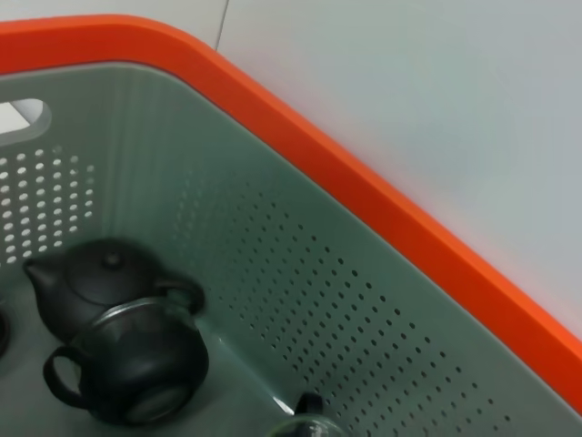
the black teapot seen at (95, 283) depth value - 33.6 cm.
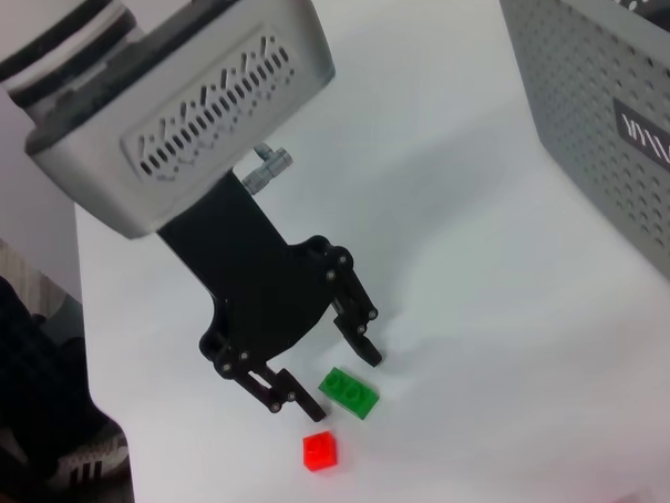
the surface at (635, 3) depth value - 42.9 cm.
